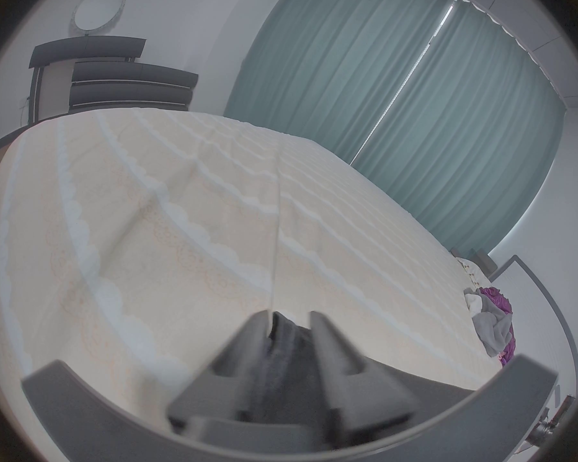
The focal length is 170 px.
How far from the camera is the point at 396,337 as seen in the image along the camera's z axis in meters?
0.14

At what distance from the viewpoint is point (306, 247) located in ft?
0.59

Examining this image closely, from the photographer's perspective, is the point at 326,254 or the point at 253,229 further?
the point at 326,254

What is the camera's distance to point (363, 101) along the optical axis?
1095 mm

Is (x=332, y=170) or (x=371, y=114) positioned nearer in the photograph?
(x=332, y=170)

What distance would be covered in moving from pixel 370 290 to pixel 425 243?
1.998 ft

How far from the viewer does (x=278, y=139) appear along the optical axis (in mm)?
560

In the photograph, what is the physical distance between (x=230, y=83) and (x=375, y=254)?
2209 mm

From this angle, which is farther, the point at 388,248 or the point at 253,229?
the point at 388,248

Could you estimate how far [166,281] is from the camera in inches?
3.50

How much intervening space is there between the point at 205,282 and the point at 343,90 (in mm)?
1683

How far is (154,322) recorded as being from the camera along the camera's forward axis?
69 mm

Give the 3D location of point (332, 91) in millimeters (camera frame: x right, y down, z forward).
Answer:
(375, -1211, 1161)

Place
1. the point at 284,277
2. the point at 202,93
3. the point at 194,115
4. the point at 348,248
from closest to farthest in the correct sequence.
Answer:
the point at 284,277 → the point at 348,248 → the point at 194,115 → the point at 202,93

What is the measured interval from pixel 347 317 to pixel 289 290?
6.2 cm

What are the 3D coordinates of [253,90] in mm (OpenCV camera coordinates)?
(-384, -1487, 1420)

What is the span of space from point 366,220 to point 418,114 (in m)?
1.39

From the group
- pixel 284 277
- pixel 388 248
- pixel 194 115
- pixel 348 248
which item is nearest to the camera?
pixel 284 277

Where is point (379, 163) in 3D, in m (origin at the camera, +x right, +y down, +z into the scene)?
(0.765, -0.573, 1.240)

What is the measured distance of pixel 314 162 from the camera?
0.53 metres

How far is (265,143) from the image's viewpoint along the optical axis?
0.43 metres

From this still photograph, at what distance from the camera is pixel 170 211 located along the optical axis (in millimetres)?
126

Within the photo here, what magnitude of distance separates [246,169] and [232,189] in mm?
72
